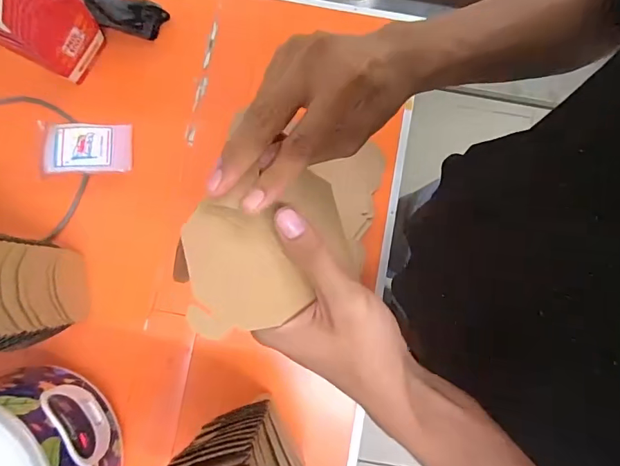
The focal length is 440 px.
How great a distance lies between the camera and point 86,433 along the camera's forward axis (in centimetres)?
54.8

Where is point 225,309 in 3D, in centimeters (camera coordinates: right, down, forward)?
(-4.7, 4.2, 25.1)

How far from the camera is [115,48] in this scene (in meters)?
0.792

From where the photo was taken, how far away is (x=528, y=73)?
15.25 inches

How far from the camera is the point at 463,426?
296 millimetres

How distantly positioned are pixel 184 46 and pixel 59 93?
0.793ft

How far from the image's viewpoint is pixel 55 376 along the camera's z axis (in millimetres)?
593

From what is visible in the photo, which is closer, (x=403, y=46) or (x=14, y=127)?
(x=403, y=46)

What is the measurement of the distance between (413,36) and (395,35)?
0.050 feet

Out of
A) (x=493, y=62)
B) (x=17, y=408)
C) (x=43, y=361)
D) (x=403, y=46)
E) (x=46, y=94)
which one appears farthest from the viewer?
(x=46, y=94)

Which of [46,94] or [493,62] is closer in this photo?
[493,62]

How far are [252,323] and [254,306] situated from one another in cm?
1.1

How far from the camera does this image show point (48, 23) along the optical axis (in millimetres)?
559

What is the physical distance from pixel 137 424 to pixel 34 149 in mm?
455

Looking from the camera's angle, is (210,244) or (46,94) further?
(46,94)

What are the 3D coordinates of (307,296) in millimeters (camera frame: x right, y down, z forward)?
(-2, 40, 282)

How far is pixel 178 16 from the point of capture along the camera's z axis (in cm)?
80.0

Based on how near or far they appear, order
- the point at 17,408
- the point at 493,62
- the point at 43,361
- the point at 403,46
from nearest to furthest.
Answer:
1. the point at 403,46
2. the point at 493,62
3. the point at 17,408
4. the point at 43,361

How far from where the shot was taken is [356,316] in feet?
0.850

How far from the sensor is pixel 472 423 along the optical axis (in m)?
0.303

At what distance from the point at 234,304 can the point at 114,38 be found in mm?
734

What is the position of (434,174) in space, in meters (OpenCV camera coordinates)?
(0.196, -0.093, 0.692)

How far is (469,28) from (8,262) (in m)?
0.509
